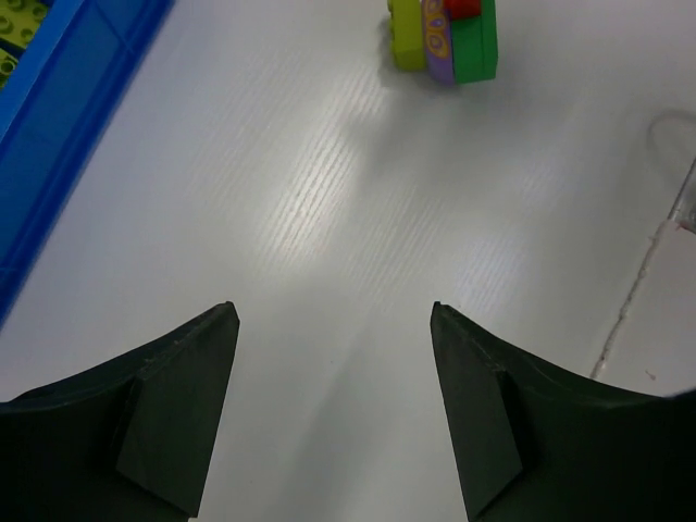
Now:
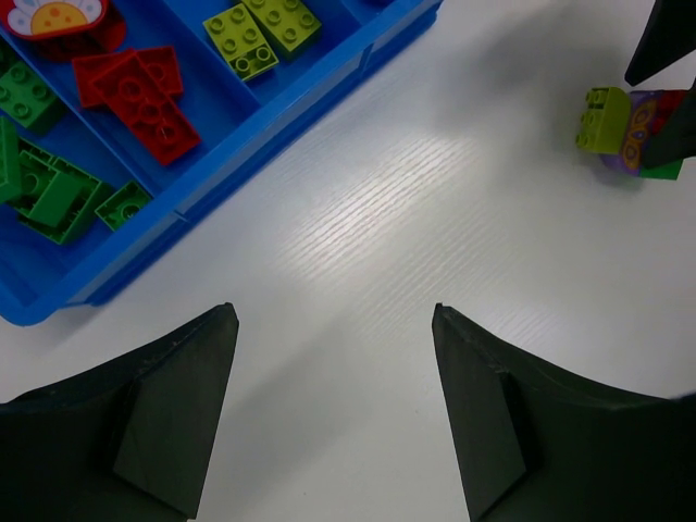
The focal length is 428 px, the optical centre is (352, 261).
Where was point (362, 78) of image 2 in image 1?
[138, 53]
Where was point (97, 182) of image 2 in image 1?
out of view
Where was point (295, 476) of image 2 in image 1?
[233, 471]
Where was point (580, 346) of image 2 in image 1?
[474, 232]
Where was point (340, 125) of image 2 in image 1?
[138, 110]
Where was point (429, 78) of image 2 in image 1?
[211, 25]
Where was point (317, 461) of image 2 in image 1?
[249, 448]
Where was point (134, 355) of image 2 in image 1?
on the gripper
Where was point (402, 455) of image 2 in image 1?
[334, 408]
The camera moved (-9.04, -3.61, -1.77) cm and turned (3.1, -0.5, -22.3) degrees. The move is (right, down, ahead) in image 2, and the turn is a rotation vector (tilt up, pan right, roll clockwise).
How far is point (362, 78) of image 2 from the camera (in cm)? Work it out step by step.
In image 1: (138, 53)
Lens distortion: small
Without the rotation = (138, 53) rotated by (-3.1, 0.5, 22.3) degrees = (236, 19)
Parallax in x = 236 − 362 = -126 px
Pixels from centre = 236 − 352 = -116 px
Depth = (focal length × move right − pixels from centre × move ahead) / parallax = (428 × (-9.04) − (-116) × (-1.77)) / (-126) = (-3869.12 − 205.32) / (-126) = -4074.44 / (-126) = 32.3 cm
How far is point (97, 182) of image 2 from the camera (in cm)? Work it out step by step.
In image 1: out of view, so can't triangulate
Depth by eye ≈ 27.2 cm
